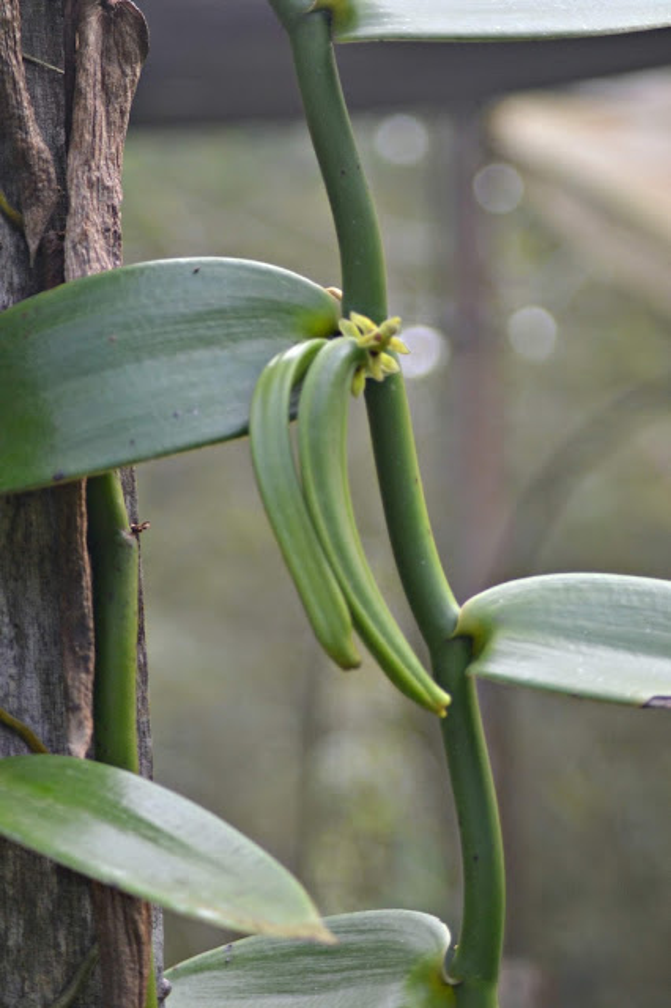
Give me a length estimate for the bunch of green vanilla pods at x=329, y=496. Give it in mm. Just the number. 125
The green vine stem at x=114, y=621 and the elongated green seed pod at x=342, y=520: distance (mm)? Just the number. 113
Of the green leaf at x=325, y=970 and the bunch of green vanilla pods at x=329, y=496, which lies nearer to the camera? bunch of green vanilla pods
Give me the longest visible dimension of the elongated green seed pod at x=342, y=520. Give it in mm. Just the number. 109
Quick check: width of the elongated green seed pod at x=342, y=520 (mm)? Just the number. 11
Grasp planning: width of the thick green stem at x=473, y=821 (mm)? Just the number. 14
